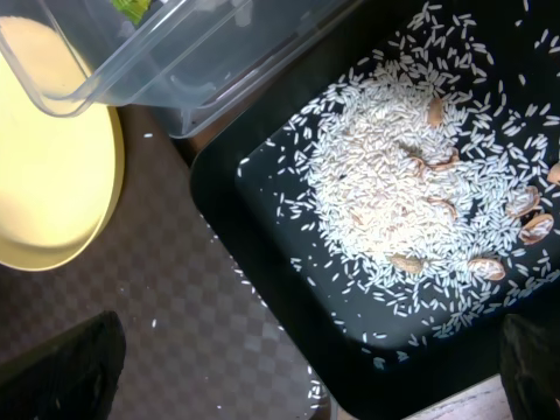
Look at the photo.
Where along the depth axis is pixel [424, 216], counting from the camera?
a. 43 cm b. 22 cm
Answer:
b
Which of the two, pixel [350, 86] or pixel [196, 245], is further from the camera?
a. pixel [350, 86] b. pixel [196, 245]
Answer:
b
What's the as-the-crow-flies distance from pixel [196, 365] to pixel [196, 245]?
a. 5 cm b. 9 cm
Answer:
b
Give me the range from the camera to pixel [196, 365].
a. 29 cm b. 11 cm c. 18 cm
Answer:
a
Tell me the distance from the viewpoint to pixel [291, 88].
a. 100 cm b. 46 cm c. 10 cm d. 21 cm
Answer:
d
Give the depth of pixel [494, 104] relative to the camera.
a. 35 cm b. 20 cm c. 62 cm d. 11 cm
Answer:
b
What's the spatial distance between pixel [467, 299] and pixel [350, 86]?
a. 26 cm b. 14 cm
Answer:
b
